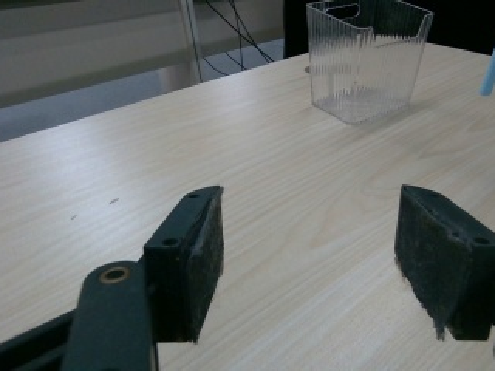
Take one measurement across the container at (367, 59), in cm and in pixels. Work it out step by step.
True size ≈ 12.4 cm
Opposite edges: (310, 60), (420, 63)
Size in pixels = √((420 - 310)² + (63 - 60)²) = 110 px
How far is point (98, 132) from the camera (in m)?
0.389
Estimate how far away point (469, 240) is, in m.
0.070
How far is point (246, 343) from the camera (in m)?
0.184
